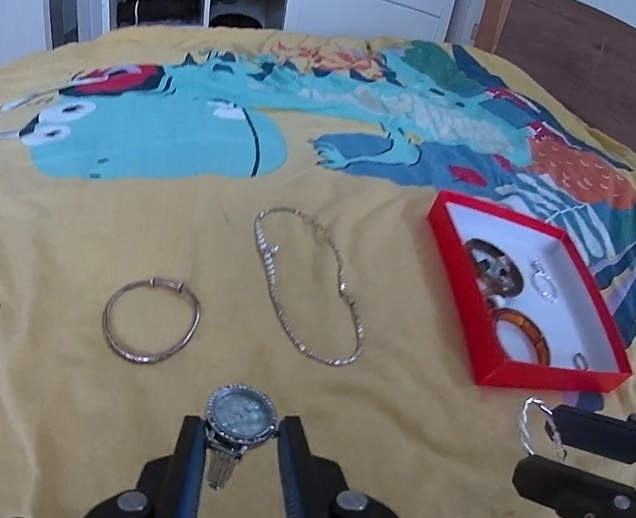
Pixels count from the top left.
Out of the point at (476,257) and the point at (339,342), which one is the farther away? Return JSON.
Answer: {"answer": "point at (476,257)"}
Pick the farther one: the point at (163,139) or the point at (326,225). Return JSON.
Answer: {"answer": "point at (163,139)"}
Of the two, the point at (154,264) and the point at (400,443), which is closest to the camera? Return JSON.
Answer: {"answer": "point at (400,443)"}
